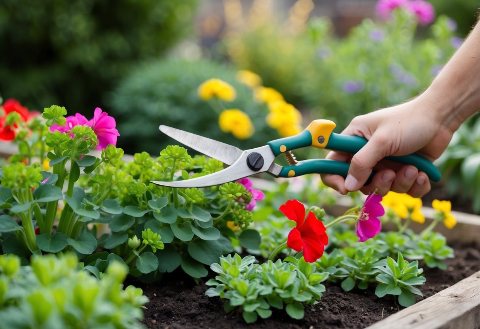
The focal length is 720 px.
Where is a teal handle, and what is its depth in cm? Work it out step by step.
Location: (402, 159)
Endpoints: (329, 139), (439, 171)
Size in pixels = sqrt((439 - 329)**2 + (171 - 139)**2) = 115 px
Physical size ~ 10.0 cm
Depth = focal length * physical size / size in pixels = 720 * 10.0 / 115 = 62.6 cm
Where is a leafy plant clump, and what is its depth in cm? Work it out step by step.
Location: (266, 285)
Endpoints: (206, 283), (324, 288)
Size in pixels = sqrt((324 - 206)**2 + (288 - 283)**2) = 118 px
Physical size ~ 8.8 cm
Depth = focal length * physical size / size in pixels = 720 * 8.8 / 118 = 53.7 cm
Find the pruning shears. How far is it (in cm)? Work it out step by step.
Location: (276, 148)
Endpoints: (151, 181), (427, 159)
Size in pixels = sqrt((427 - 151)**2 + (181 - 159)**2) = 277 px
Physical size ~ 23.2 cm
Depth = focal length * physical size / size in pixels = 720 * 23.2 / 277 = 60.3 cm
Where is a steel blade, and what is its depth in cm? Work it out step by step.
Location: (231, 171)
Endpoints: (151, 182), (274, 159)
Size in pixels = sqrt((274 - 151)**2 + (182 - 159)**2) = 125 px
Physical size ~ 10.1 cm
Depth = focal length * physical size / size in pixels = 720 * 10.1 / 125 = 58.2 cm
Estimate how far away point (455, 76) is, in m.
0.64
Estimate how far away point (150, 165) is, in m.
0.61
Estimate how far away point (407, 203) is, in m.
0.73
